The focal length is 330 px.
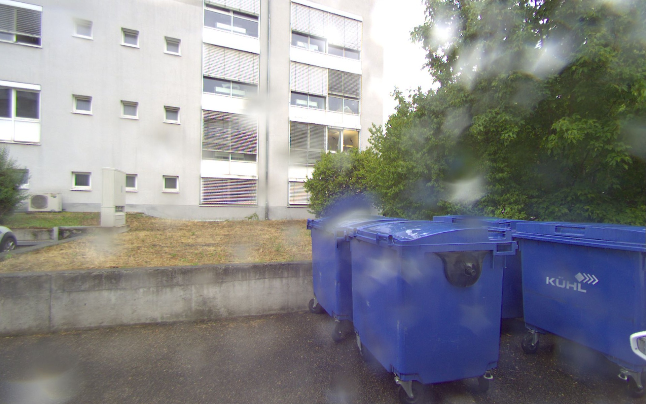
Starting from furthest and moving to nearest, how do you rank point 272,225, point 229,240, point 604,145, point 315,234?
point 272,225 > point 229,240 > point 604,145 > point 315,234

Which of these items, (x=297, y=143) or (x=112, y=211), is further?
(x=297, y=143)

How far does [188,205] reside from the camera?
1553cm

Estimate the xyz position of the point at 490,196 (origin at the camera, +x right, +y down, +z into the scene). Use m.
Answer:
(3.49, -0.15, 7.02)

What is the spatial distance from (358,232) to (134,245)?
497 cm

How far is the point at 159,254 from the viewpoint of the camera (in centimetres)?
510

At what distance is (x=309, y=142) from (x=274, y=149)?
6.65 ft

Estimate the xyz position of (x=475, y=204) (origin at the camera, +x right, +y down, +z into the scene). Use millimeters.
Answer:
(3131, -7, 6928)

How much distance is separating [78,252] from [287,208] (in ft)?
40.9

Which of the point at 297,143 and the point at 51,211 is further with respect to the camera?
the point at 297,143

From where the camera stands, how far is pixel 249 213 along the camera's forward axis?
51.5 feet

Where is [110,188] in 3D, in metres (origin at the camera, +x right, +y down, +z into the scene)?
(-5.79, -0.41, 8.91)

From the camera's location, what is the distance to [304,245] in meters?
6.41

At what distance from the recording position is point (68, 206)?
13.6 m

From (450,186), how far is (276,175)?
11.0m

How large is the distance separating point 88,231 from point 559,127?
1027 centimetres

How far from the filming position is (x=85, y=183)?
1398 cm

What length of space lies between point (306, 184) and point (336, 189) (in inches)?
55.6

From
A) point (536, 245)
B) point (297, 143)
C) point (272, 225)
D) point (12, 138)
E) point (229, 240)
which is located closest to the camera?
point (536, 245)

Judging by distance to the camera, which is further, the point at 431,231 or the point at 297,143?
the point at 297,143

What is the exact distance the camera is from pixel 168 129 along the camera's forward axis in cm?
1516

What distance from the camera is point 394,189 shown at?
906 cm

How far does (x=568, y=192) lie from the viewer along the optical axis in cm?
677
